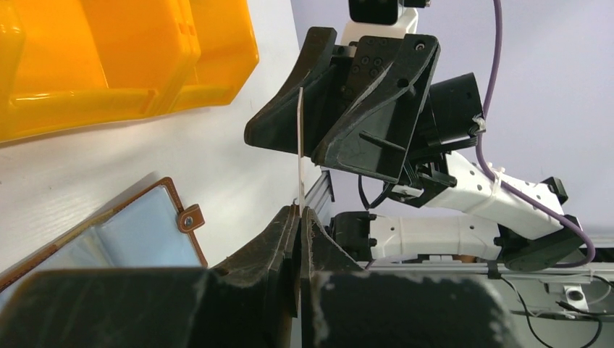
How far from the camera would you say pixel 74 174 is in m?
0.219

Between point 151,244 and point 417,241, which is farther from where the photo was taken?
point 417,241

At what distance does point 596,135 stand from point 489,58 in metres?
0.279

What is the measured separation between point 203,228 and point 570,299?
0.832m

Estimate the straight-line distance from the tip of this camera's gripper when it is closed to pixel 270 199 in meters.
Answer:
0.371

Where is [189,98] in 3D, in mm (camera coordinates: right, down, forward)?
(-110, -71, 282)

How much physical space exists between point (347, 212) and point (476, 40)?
18.19 inches

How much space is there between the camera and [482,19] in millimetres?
640

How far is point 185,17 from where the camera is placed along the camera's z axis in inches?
8.92

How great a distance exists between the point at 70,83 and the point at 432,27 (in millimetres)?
671

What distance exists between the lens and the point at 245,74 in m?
0.344

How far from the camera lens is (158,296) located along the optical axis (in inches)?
1.24

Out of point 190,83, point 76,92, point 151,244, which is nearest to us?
point 76,92

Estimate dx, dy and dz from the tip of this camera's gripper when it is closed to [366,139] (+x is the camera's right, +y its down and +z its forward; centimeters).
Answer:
(3.9, -4.0, 4.5)

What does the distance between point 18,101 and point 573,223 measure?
0.527 metres

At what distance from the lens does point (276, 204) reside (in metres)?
0.534

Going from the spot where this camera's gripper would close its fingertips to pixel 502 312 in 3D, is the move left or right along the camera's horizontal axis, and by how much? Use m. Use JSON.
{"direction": "right", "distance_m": 0.024}

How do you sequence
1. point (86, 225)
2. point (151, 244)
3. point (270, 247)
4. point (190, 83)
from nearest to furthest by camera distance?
point (270, 247)
point (86, 225)
point (151, 244)
point (190, 83)

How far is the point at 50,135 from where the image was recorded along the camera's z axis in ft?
0.677

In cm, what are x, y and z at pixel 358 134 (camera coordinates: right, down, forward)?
(2.7, -2.5, 18.5)

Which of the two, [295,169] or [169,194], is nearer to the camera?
[169,194]

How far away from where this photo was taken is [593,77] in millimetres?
624

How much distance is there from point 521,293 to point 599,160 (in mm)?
344

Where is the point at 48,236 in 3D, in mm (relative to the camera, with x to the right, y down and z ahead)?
(-169, 38, 200)

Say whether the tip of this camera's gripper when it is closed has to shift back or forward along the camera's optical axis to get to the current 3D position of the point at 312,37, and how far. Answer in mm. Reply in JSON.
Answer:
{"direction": "forward", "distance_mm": 90}

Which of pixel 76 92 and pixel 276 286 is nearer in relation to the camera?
pixel 276 286

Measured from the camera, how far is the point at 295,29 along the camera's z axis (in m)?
0.711
